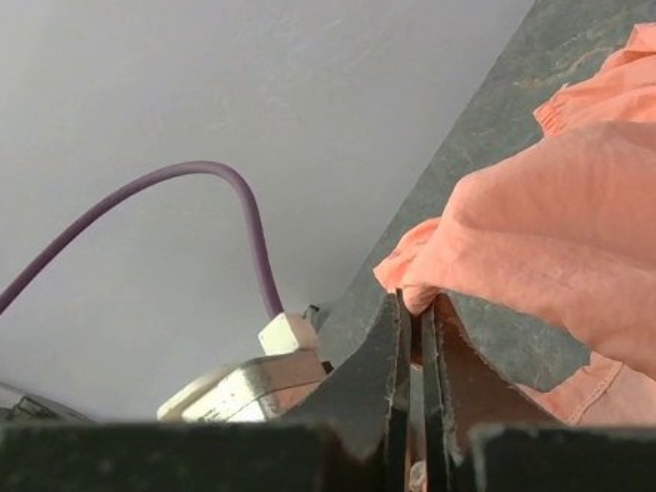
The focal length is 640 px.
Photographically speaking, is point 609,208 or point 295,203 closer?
point 609,208

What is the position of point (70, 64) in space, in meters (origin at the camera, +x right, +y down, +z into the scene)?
(-0.266, -0.191, 0.713)

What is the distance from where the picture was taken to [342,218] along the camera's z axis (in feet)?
2.583

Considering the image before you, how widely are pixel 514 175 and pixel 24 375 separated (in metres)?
0.839

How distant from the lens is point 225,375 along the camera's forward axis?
240 mm

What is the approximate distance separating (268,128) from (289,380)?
0.540 meters

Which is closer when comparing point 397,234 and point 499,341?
point 499,341

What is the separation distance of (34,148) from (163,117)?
142mm

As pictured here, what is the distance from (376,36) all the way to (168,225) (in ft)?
1.075

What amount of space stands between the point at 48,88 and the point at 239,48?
8.03 inches

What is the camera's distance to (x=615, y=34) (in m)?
0.429

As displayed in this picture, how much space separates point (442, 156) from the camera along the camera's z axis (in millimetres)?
651

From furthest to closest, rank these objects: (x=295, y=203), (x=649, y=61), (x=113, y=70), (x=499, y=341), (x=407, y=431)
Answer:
(x=295, y=203) > (x=113, y=70) > (x=499, y=341) > (x=649, y=61) > (x=407, y=431)

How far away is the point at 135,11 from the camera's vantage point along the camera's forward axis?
2.275ft

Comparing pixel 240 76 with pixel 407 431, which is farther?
pixel 240 76

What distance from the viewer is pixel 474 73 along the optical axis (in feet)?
2.356

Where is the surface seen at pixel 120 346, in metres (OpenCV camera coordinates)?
(-0.254, 0.125, 0.851)

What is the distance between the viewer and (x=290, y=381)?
0.774ft

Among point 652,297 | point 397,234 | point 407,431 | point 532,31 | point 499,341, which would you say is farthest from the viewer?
point 397,234

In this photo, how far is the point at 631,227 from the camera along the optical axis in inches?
6.34

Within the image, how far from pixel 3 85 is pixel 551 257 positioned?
0.715m

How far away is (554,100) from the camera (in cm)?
42.1

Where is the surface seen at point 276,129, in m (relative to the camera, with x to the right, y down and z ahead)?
(-0.056, -0.132, 0.743)
